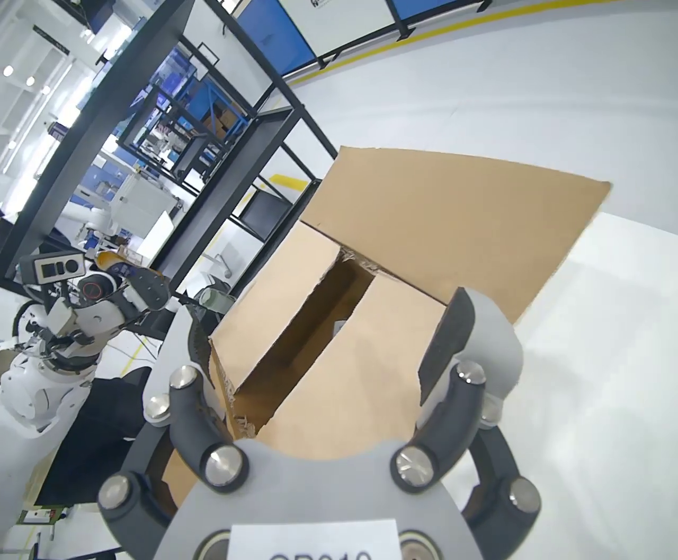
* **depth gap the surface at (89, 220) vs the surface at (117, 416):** 0.46m
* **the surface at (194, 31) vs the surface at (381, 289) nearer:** The surface at (381, 289)
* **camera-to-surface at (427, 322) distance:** 0.20m
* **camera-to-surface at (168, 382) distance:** 0.08m
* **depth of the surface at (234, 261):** 1.75m
